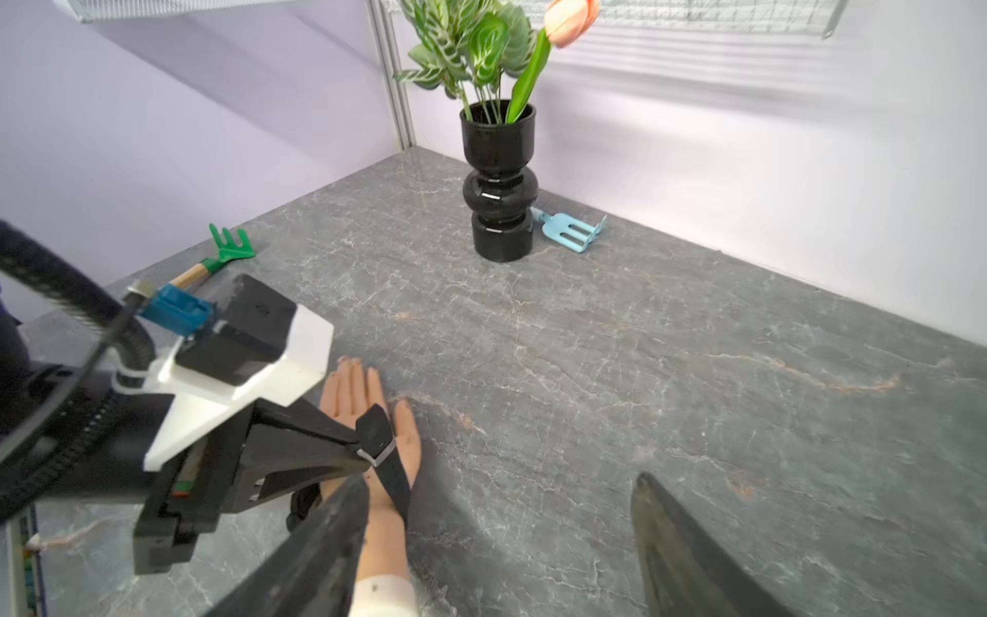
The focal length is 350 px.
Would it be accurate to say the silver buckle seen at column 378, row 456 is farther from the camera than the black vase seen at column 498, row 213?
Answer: no
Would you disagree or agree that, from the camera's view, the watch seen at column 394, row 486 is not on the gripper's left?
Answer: disagree
